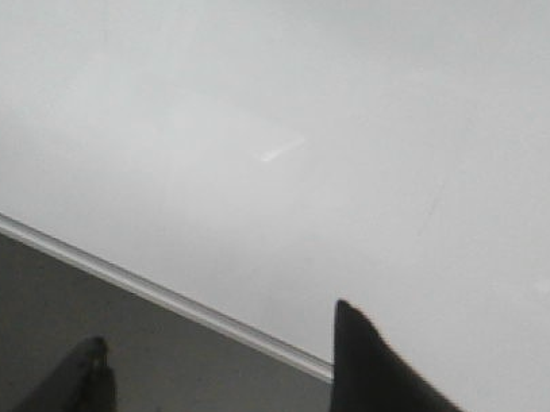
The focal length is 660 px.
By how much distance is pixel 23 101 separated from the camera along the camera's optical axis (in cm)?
40.9

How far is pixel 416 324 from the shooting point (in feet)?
1.396

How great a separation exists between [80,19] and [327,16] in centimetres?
14.0

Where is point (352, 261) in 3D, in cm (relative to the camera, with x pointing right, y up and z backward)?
(4.6, -3.4, -41.1)

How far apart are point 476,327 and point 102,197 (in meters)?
0.249

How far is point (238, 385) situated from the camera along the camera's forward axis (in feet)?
3.799

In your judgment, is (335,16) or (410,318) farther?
(410,318)

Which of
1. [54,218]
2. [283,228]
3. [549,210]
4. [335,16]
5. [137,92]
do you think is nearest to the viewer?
[335,16]

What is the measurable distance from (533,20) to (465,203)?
10.1 cm

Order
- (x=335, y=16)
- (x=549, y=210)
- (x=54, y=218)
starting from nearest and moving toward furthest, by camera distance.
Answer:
(x=335, y=16) → (x=549, y=210) → (x=54, y=218)

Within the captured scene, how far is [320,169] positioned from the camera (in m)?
0.379

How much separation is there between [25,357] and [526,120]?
1.014 m

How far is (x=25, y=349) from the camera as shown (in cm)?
113.0

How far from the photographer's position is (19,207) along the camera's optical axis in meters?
0.466

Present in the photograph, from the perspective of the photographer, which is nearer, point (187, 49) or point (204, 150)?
point (187, 49)

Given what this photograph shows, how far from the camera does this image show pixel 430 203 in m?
0.372

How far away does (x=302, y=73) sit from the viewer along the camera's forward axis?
348 mm

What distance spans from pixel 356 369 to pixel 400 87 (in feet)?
0.850

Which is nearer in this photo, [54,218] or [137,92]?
[137,92]

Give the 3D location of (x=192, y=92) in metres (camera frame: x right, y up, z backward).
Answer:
(-0.046, 0.064, -0.372)

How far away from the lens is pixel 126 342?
45.40 inches

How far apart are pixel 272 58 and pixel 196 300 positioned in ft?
0.647

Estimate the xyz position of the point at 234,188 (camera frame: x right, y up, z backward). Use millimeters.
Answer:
(-25, 11, -403)
